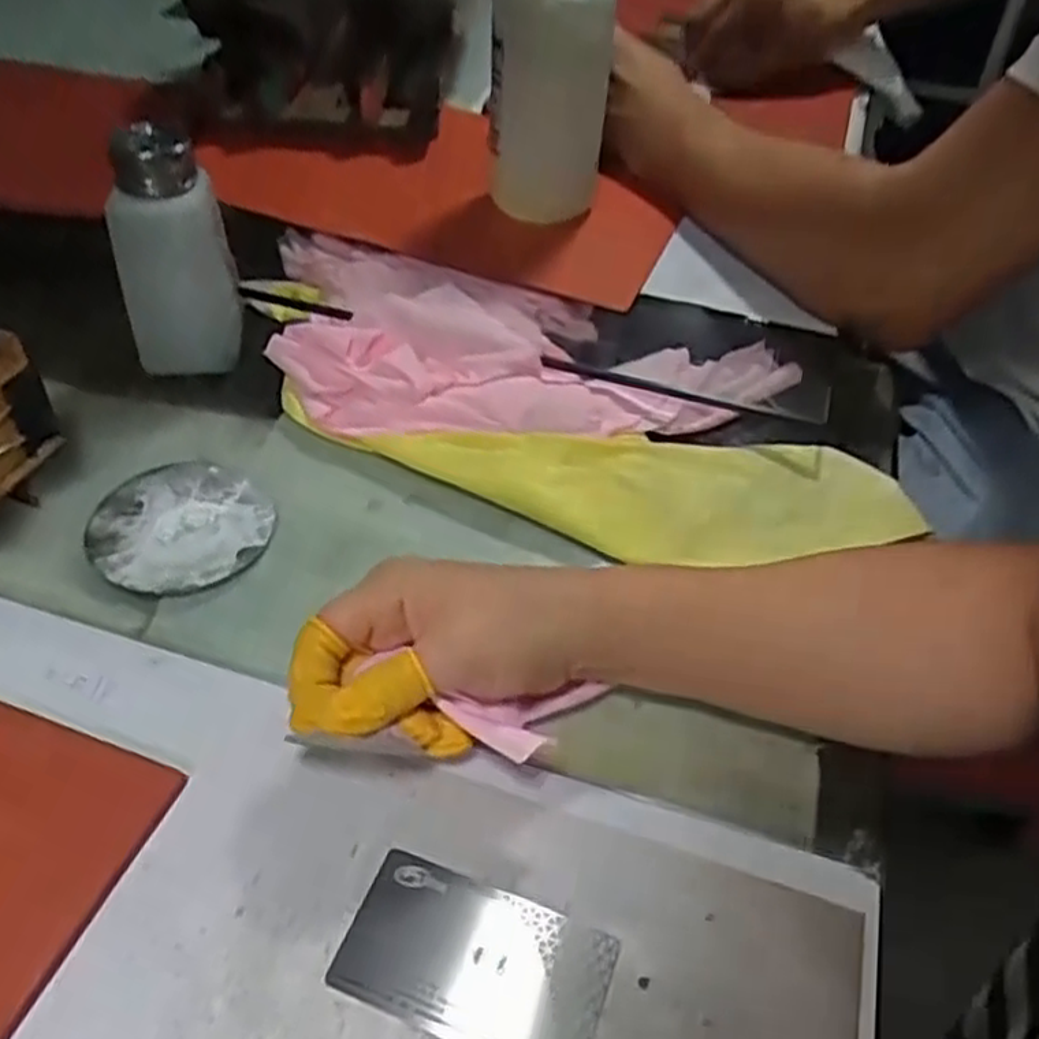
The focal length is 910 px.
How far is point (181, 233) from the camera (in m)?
0.46
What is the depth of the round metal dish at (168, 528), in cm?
43.4
